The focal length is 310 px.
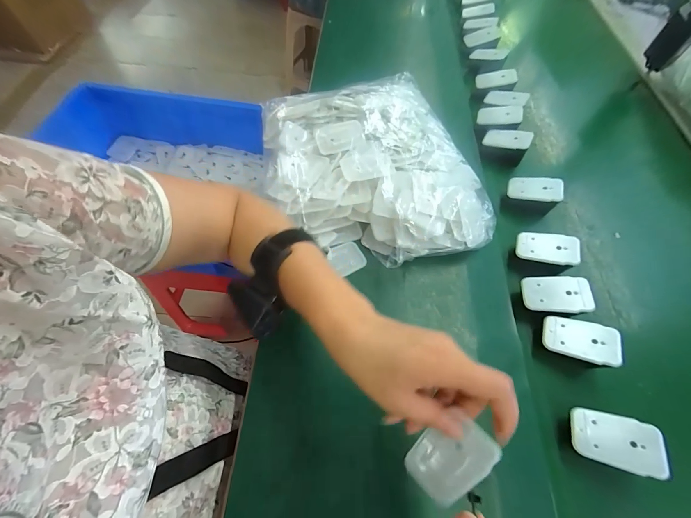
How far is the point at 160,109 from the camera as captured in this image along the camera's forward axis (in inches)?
28.46

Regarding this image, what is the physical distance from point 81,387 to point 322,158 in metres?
0.357

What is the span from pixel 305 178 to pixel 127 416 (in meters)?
0.308

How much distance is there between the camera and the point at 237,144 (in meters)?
0.790

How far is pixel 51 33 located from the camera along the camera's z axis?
1.451 meters

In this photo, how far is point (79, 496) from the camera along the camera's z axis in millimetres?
186

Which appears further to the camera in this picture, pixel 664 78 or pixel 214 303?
pixel 214 303

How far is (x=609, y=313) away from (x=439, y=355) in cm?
31.6

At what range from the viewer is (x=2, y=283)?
0.493 ft

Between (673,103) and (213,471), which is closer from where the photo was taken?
(213,471)

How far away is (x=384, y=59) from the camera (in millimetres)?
1023

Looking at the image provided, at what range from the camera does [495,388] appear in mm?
186

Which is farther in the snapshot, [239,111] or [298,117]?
[239,111]

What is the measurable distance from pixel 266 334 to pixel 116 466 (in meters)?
0.125

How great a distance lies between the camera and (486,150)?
49.2 centimetres

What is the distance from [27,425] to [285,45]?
1.701 metres

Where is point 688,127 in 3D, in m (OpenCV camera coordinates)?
(0.572, -0.220, 0.514)

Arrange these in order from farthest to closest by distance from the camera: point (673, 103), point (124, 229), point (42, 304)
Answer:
point (673, 103) → point (124, 229) → point (42, 304)

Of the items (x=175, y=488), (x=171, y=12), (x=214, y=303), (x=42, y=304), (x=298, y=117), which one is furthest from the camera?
(x=171, y=12)

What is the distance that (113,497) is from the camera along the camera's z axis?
194 millimetres

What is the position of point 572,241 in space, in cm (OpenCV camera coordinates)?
(27.9, -2.2, 37.8)

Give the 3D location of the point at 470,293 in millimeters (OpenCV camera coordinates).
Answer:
(154, 42, 380)

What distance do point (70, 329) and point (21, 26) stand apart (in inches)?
82.76
